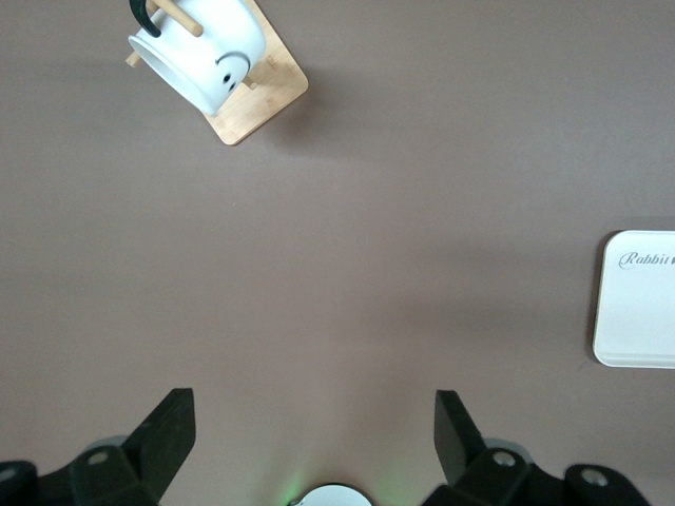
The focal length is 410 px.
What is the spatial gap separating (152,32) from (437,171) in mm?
431

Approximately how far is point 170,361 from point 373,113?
1.770ft

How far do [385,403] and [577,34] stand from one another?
644mm

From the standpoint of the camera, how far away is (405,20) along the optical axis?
1.964 ft

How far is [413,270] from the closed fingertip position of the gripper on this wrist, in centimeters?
51.4

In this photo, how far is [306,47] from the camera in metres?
0.614

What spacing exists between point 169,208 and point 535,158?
0.583 metres

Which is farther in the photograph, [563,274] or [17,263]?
[17,263]

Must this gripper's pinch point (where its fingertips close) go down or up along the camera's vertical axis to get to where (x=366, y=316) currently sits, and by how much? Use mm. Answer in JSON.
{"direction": "down", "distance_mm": 36}

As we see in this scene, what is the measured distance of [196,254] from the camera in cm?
67.7

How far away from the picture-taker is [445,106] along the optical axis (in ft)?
2.019

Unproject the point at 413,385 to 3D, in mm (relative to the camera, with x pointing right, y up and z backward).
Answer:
(124, -217, -693)

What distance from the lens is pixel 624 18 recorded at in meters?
0.581

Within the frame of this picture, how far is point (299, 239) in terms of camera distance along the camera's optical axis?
66.3 cm

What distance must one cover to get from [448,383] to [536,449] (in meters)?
0.196

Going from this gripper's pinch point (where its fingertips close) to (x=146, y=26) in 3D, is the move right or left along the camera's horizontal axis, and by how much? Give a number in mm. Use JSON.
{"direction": "left", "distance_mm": 145}

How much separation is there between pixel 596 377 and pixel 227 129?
720mm

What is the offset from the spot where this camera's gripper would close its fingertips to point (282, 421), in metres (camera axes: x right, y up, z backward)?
(-0.093, -0.227, -0.555)

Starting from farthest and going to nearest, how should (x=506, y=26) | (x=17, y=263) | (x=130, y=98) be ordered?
1. (x=17, y=263)
2. (x=130, y=98)
3. (x=506, y=26)

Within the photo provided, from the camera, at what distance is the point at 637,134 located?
605 mm

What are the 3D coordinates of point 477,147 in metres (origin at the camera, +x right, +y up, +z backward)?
(0.208, 0.169, -0.622)

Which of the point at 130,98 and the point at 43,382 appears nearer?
the point at 130,98

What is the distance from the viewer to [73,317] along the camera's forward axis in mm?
710

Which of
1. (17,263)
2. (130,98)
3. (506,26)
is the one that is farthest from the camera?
(17,263)

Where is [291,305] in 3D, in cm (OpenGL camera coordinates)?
(-8.2, -7.9, -68.2)

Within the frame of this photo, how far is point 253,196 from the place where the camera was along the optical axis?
2.152ft

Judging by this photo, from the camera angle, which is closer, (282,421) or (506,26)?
(506,26)
